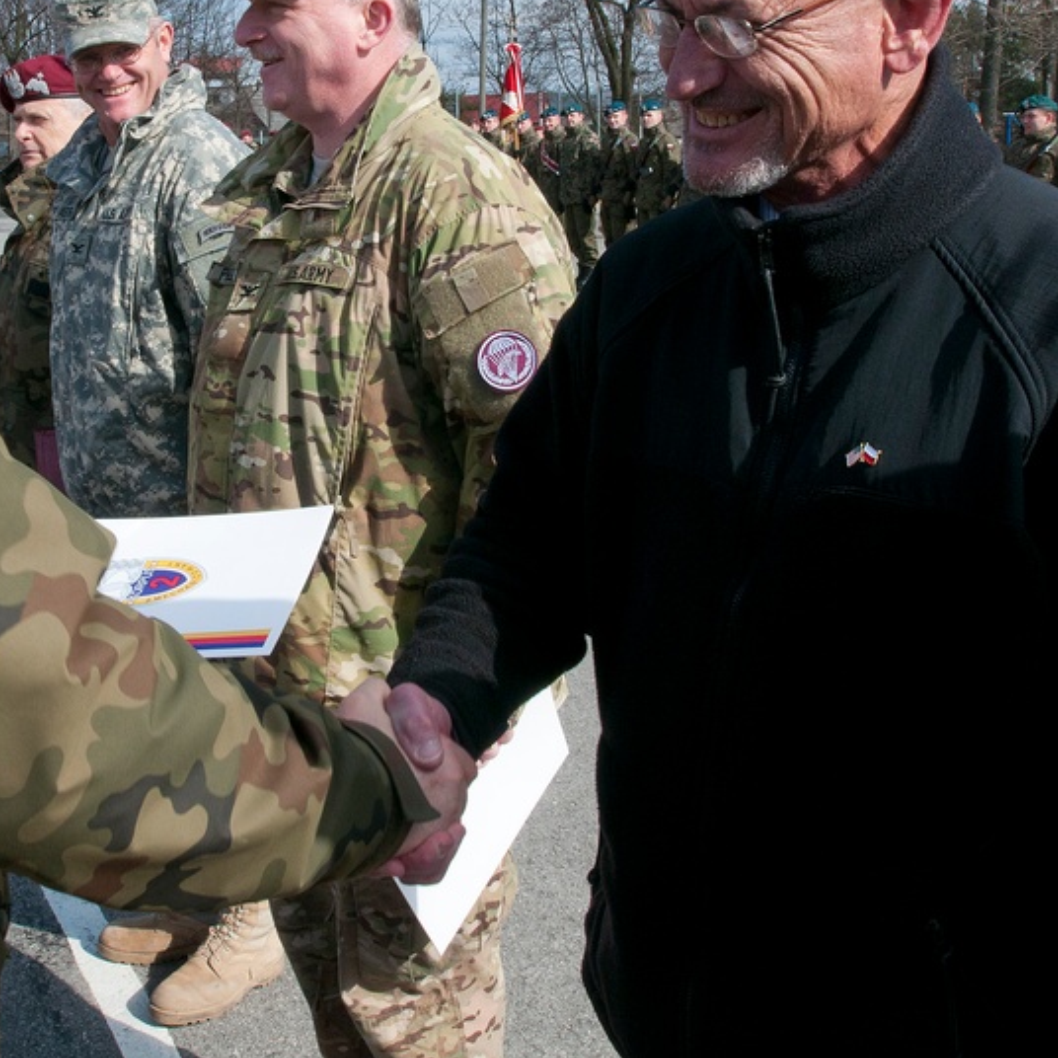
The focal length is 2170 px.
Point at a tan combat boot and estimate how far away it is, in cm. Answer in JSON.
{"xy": [222, 968], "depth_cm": 255.2}
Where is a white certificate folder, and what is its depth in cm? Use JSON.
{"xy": [218, 573], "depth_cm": 173.9}
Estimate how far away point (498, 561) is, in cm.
180.6
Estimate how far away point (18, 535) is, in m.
1.27
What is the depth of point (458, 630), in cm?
177.3
